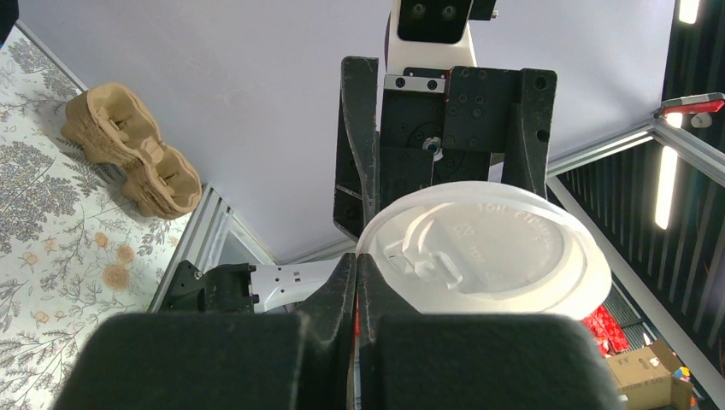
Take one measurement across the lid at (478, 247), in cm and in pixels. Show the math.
Actual span: about 10.0 cm
Edges: (358, 242), (601, 253)
Span in the image = sqrt((601 - 358)^2 + (253 - 242)^2) = 243 px
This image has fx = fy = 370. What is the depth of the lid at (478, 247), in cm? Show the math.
Distance from the camera = focal length * actual span / span in the image = 370 * 10.0 / 243 = 15.2 cm
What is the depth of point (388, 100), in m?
0.239
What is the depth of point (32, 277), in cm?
41.2
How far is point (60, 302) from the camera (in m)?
0.428
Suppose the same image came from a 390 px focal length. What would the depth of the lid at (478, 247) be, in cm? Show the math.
Distance from the camera = focal length * actual span / span in the image = 390 * 10.0 / 243 = 16.0 cm
